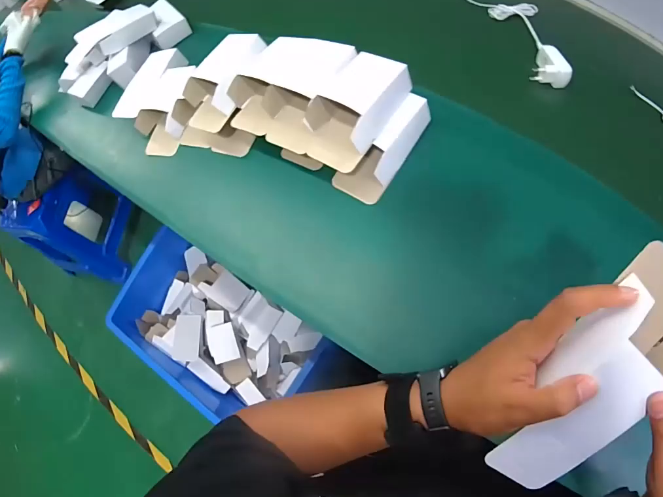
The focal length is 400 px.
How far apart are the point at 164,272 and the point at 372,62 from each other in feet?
2.890

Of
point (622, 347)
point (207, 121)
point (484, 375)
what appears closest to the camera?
point (622, 347)

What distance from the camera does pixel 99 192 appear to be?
134.6 cm

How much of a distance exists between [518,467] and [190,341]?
84.3cm

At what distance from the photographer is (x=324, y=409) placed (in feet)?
1.003

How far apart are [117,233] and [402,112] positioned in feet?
4.037

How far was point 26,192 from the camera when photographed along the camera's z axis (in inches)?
38.48

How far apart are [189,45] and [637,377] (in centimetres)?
80.2

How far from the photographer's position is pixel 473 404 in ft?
0.806

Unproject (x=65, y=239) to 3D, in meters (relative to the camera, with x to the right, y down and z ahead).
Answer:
(-0.925, -0.060, 1.183)

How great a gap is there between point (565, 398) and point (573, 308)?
55 mm

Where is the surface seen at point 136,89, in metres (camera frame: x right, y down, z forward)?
(-0.325, -0.275, 0.580)

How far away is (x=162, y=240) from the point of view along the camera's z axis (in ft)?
3.339

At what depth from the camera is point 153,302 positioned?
1.093m

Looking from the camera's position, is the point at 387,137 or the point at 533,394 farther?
the point at 387,137

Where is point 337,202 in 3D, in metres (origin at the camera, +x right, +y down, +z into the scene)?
(0.007, -0.056, 0.483)

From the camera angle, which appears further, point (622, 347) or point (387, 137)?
point (387, 137)

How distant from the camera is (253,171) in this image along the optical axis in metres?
0.528

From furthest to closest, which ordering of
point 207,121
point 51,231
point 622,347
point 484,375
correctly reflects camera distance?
point 51,231 > point 207,121 > point 484,375 > point 622,347

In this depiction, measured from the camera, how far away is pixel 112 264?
1351 millimetres

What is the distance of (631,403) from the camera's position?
19.3cm

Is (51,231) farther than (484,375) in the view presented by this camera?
Yes

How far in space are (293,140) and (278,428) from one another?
1.040 feet
